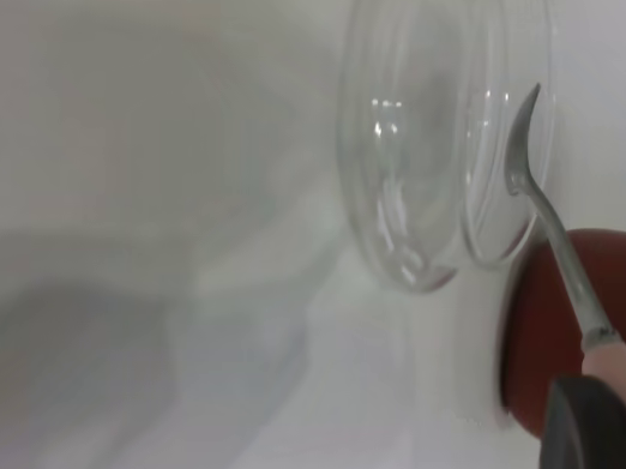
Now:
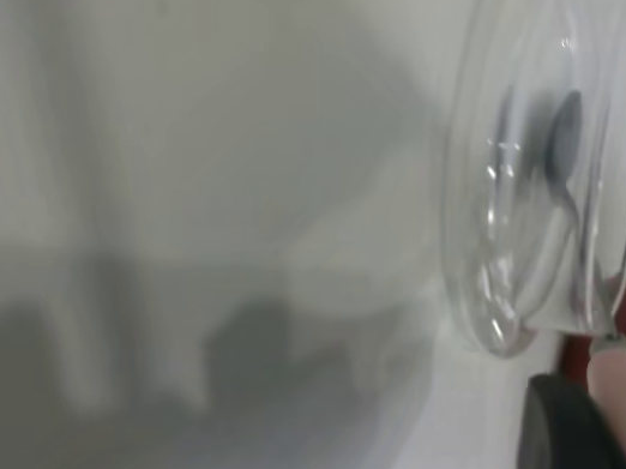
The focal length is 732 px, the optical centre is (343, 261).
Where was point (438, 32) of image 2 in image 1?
[339, 16]
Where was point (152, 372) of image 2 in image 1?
[93, 282]
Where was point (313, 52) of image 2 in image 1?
[215, 37]
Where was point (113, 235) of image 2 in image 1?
[52, 178]
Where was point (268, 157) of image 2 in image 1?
[180, 121]
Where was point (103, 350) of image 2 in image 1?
[51, 263]
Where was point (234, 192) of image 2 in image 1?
[152, 148]
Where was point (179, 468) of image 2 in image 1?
[122, 358]
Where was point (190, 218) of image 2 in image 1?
[115, 167]
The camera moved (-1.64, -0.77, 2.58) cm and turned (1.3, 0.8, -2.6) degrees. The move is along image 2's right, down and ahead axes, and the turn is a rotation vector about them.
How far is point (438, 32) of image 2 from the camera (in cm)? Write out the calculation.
Match in image 1: (339, 16)
Lens distortion: small
Corrected for the turn = (339, 16) rotated by (-1.3, -0.8, 2.6) degrees = (340, 34)
Parallax in x = 340 - 438 = -98 px
Pixels from centre = 340 - 343 = -3 px
Depth = (focal length * move right - pixels from centre * move ahead) / parallax = (732 * (-1.64) - (-3) * 2.58) / (-98) = (-1200.48 - (-7.74)) / (-98) = -1192.74 / (-98) = 12.2 cm
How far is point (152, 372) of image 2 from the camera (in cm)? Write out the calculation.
Match in image 1: (93, 282)
Lens distortion: small
Corrected for the turn = (93, 282) rotated by (-1.3, -0.8, 2.6) degrees = (80, 287)
Parallax in y = 287 - 372 = -85 px
Pixels from centre = 287 - 261 = 26 px
Depth = (focal length * move down - pixels from centre * move ahead) / parallax = (732 * (-0.77) - 26 * 2.58) / (-85) = (-563.64 - 67.08) / (-85) = -630.72 / (-85) = 7.4 cm
